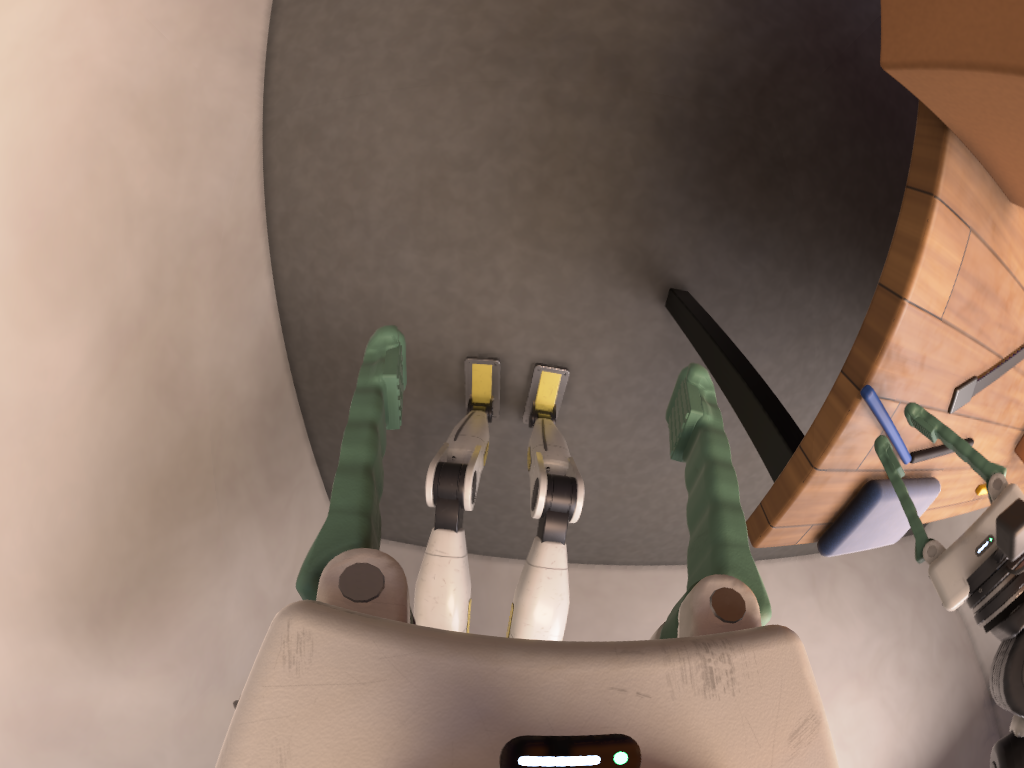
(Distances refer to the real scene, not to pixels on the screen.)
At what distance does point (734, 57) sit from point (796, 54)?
214mm

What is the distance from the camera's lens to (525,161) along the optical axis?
832mm

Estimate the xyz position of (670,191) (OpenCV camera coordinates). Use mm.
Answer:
(402, -488, 839)

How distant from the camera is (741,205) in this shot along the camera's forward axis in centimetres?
83.0

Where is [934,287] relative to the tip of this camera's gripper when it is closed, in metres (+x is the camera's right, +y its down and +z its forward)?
(0.373, -0.083, 0.015)

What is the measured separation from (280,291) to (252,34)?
81.0cm

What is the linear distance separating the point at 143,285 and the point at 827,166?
1729 mm

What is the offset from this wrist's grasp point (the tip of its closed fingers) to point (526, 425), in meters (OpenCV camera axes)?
(0.034, 0.144, 1.108)

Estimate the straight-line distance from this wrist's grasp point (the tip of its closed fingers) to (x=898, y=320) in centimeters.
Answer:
33.7

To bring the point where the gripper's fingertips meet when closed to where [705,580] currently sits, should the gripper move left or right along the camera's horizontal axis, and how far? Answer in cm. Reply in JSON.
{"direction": "right", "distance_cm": 2.9}

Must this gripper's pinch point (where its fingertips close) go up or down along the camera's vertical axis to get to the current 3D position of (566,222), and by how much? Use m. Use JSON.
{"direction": "up", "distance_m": 0.403}

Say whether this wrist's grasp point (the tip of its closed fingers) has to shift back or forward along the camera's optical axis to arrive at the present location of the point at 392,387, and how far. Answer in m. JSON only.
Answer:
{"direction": "back", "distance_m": 0.038}

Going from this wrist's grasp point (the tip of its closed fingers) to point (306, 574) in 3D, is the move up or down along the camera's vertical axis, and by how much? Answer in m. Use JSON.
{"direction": "down", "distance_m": 0.044}

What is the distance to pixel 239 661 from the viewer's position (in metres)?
0.82

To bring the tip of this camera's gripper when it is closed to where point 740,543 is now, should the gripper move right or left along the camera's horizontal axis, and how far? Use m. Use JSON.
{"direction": "right", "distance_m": 0.046}

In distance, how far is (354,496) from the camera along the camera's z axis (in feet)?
0.28

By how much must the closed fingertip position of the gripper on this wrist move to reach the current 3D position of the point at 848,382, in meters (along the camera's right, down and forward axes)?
(0.320, 0.003, 0.105)

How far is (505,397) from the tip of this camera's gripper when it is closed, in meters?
1.05

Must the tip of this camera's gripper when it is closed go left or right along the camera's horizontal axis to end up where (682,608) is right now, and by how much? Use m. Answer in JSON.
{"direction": "right", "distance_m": 0.023}

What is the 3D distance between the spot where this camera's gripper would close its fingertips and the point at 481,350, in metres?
0.97
